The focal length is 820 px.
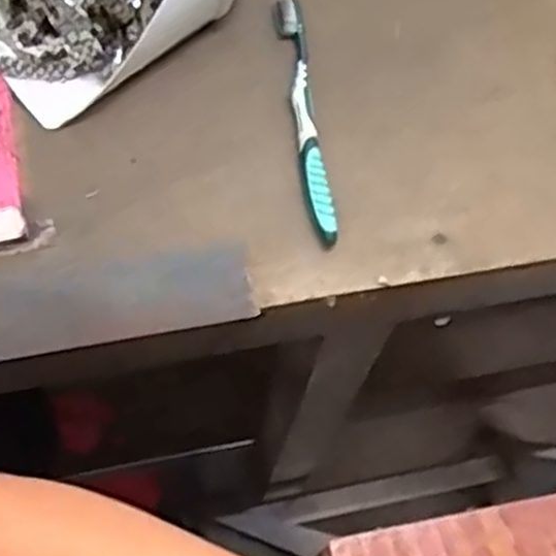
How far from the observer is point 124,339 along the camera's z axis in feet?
1.464

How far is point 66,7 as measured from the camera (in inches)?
19.66

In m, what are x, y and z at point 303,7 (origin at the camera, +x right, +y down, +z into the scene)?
(0.018, -0.180, 0.536)

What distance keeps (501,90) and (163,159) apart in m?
0.226

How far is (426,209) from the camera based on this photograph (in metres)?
0.500

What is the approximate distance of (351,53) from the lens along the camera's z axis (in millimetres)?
535

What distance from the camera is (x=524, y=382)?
3.503ft

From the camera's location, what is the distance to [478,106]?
0.535 metres

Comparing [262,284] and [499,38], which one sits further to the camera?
[499,38]

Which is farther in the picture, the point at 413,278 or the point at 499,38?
the point at 499,38

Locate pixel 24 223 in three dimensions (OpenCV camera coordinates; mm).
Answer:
(-147, -31, 464)

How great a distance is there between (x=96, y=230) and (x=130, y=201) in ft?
0.092

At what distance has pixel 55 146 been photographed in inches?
19.64

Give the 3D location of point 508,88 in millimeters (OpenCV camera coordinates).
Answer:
(149, -124, 543)

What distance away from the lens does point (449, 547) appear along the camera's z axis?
459mm

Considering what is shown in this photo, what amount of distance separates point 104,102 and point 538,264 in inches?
11.09

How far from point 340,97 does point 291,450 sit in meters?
0.477

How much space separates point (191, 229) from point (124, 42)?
140 mm

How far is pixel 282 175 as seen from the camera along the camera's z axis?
493mm

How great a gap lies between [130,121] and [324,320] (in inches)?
6.84

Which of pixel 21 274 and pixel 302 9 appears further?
pixel 302 9
